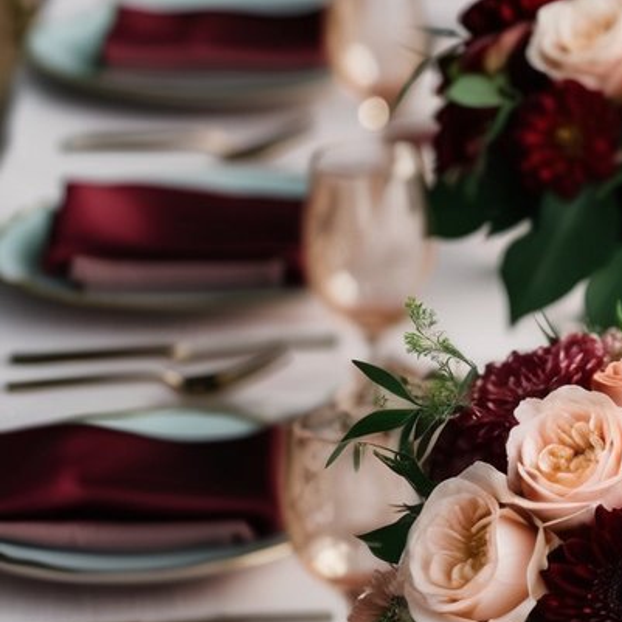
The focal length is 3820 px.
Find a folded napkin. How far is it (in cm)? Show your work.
Position in the image: (174, 238)
Endpoints: (50, 233), (303, 241)
Apparent span = √((303 - 50)² + (241 - 233)²) = 253 px
Actual span ≈ 17.6 cm
Distance from the camera = focal length · actual span / apparent span = 3820 · 17.6 / 253 = 265.7 cm
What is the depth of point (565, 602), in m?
1.684
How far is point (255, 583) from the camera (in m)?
2.240
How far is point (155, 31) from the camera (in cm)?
307.4
